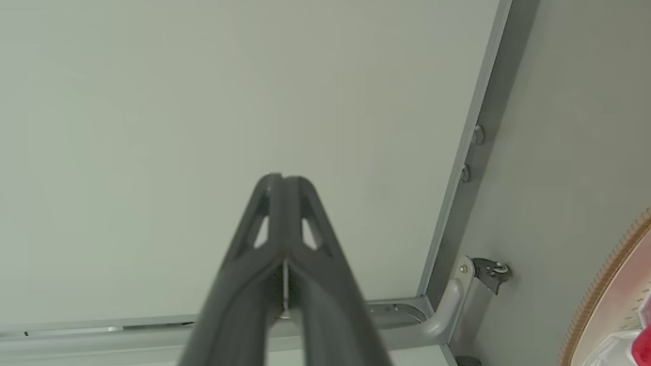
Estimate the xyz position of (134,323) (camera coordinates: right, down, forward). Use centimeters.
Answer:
(-40.0, 29.6, 95.0)

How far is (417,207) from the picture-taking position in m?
0.92

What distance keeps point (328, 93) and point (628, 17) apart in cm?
39.8

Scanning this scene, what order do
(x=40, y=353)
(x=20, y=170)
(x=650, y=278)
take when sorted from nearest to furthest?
(x=650, y=278)
(x=20, y=170)
(x=40, y=353)

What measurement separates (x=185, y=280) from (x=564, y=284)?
2.147 ft

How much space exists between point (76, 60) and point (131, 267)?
16.52 inches

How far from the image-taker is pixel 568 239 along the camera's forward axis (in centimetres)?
71.8

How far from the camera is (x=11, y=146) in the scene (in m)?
0.67

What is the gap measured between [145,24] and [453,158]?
1.875ft

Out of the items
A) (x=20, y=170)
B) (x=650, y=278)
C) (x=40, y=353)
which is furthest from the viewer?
(x=40, y=353)

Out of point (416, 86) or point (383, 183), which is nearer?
point (416, 86)

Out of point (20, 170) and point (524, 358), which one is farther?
point (524, 358)

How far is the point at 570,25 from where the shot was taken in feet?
2.24

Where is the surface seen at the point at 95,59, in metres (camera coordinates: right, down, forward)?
(-0.334, -0.179, 0.626)

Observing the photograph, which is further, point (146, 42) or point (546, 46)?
point (546, 46)

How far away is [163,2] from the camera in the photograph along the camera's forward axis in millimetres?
605

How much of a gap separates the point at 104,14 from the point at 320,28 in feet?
1.01

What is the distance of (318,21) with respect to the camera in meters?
0.67

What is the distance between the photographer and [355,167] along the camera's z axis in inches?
32.86

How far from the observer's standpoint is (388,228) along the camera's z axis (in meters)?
0.94

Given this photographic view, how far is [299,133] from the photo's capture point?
2.527 feet

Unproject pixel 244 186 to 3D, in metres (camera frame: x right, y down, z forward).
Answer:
(-0.143, 0.007, 0.802)

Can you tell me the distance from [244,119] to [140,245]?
1.059 feet
